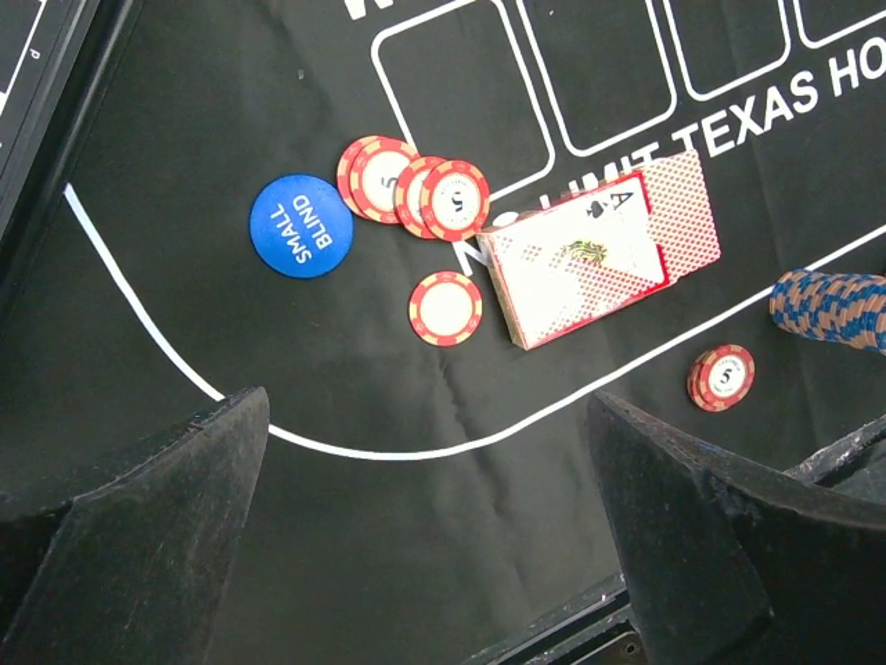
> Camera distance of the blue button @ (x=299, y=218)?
261 millimeters, roughly.
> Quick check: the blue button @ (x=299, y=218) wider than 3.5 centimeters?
yep
